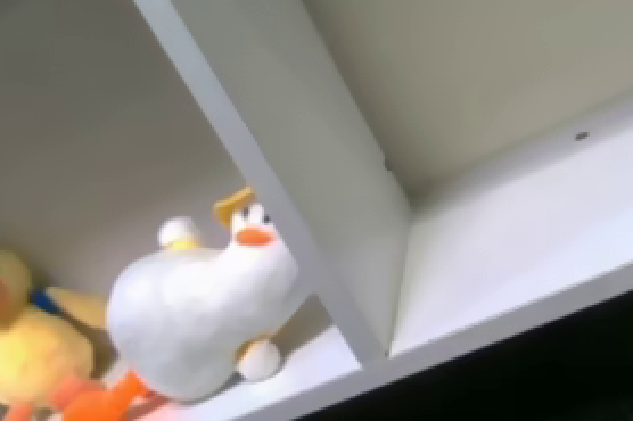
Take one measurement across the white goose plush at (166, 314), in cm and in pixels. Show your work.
Actual span: about 7.6 cm
Edge pixels: (142, 257), (201, 398)
Span in pixels = sqrt((201 - 142)^2 + (398 - 257)^2) = 153 px
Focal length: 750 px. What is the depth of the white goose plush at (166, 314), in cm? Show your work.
Depth = focal length * actual span / span in pixels = 750 * 7.6 / 153 = 37.3 cm
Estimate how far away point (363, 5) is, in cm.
43.7
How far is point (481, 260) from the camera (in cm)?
36.0
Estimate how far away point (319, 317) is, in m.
0.39
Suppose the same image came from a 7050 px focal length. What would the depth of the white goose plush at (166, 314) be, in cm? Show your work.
Depth = focal length * actual span / span in pixels = 7050 * 7.6 / 153 = 350.2 cm
